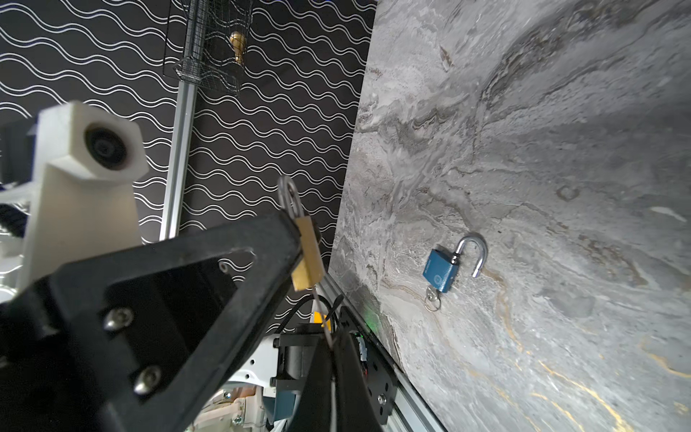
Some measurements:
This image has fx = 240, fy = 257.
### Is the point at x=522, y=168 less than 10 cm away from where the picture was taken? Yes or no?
No.

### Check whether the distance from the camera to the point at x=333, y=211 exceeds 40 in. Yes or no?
No.

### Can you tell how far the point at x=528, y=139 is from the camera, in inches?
8.8 in.

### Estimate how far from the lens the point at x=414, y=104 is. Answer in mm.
392 mm.

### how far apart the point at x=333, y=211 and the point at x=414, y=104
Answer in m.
0.369 m.

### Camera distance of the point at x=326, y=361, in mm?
76 mm.

